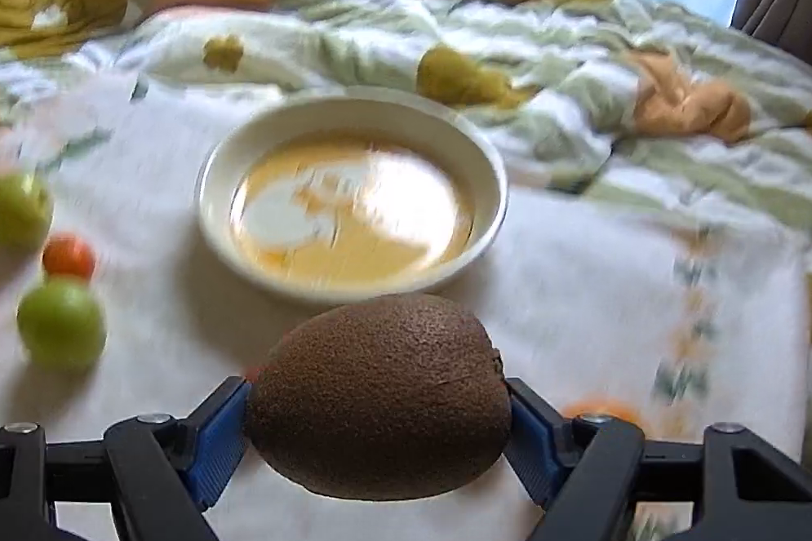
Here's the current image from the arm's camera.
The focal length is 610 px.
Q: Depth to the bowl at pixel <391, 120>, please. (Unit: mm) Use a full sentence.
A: Measured from the camera, the bowl at pixel <391, 120> is 447 mm away.
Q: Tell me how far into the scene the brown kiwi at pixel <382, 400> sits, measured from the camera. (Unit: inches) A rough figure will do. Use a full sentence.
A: From the lens, the brown kiwi at pixel <382, 400> is about 4 in away.
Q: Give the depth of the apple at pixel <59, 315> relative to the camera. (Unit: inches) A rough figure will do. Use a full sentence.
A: Measured from the camera, the apple at pixel <59, 315> is 11 in away.
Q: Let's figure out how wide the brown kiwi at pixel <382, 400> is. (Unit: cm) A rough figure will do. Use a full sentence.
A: Measured across, the brown kiwi at pixel <382, 400> comes to 5 cm.
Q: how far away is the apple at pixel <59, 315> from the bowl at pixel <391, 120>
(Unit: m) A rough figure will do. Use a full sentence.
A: Taking depth into account, the bowl at pixel <391, 120> and the apple at pixel <59, 315> are 0.27 m apart.
